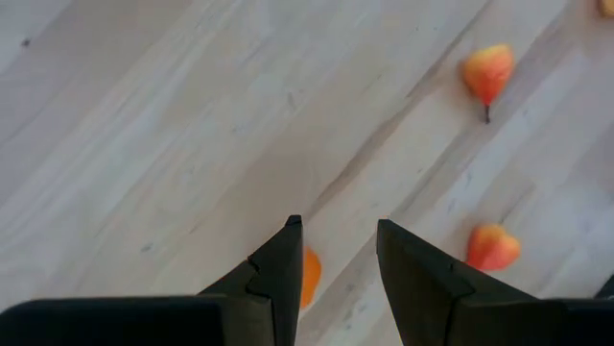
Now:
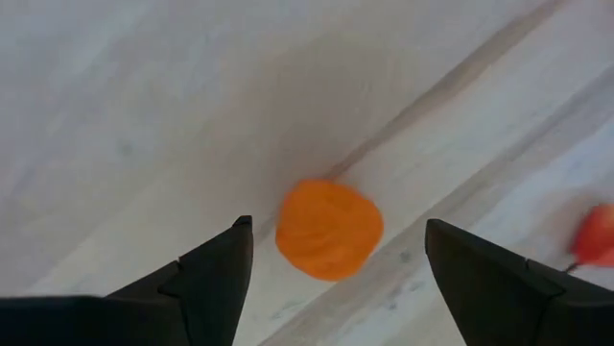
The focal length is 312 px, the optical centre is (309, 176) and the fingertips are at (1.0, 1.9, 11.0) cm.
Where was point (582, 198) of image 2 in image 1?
[468, 220]
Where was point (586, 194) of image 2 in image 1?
[470, 217]
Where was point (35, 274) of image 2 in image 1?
out of view
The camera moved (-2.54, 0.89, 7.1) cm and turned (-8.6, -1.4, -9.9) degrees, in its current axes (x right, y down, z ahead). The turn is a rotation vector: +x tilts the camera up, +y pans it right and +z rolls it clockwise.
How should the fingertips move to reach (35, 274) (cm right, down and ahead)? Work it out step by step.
Match in image 1: out of view, so can't triangulate
Estimated depth ≈ 13.5 cm
Right of the camera ≈ -12.0 cm
Down from the camera ≈ 4.3 cm
Offset = (right, down, depth) - fingertips = (-12.0, 4.3, 13.5) - (1.0, 1.9, 11.0) = (-13.0, 2.4, 2.5) cm
Would the fingertips close on that exact spot? no
